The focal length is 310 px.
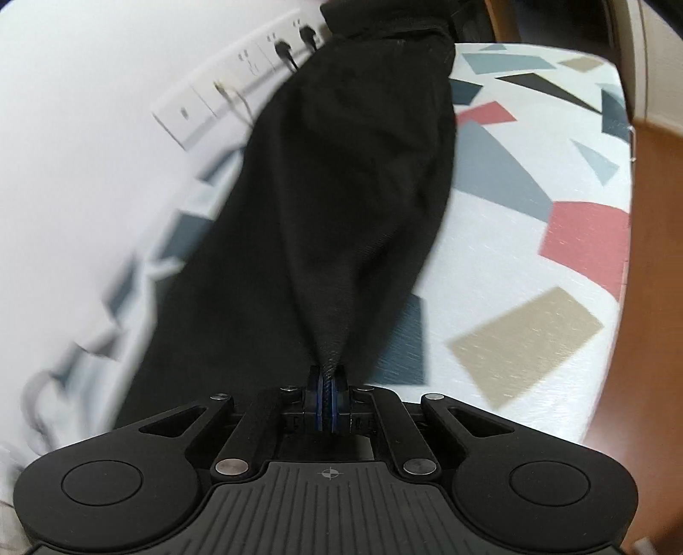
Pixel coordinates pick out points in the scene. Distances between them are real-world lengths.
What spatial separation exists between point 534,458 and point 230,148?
1.928 feet

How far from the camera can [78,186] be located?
34.0cm

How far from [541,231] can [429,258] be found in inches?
3.29

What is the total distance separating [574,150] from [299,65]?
0.55 meters

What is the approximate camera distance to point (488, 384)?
14.5 cm

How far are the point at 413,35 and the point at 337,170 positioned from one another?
372mm

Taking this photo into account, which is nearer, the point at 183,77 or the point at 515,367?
the point at 515,367

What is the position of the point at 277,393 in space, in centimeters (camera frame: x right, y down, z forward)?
(-1.5, 3.1, 9.3)

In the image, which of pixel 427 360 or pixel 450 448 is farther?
pixel 427 360

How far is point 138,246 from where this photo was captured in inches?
17.44

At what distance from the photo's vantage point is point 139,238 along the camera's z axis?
440 mm

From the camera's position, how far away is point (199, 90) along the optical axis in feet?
1.40

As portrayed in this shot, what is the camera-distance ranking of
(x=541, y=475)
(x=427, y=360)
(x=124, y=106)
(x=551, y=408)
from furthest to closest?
(x=124, y=106) > (x=427, y=360) > (x=551, y=408) > (x=541, y=475)

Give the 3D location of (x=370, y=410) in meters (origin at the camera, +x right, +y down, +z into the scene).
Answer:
(0.013, 0.035, 0.090)

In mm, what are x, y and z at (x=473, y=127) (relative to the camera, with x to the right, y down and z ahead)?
(145, -163, 257)

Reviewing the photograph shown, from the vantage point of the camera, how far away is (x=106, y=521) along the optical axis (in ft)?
0.11

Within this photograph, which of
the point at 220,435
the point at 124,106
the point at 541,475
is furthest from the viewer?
the point at 124,106

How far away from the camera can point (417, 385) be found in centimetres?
16.4

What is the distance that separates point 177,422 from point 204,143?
52.0 cm

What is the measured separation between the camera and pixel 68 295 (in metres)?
0.36

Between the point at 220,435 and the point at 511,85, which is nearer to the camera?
the point at 220,435

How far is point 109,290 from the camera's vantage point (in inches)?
16.80

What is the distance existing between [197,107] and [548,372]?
0.57m
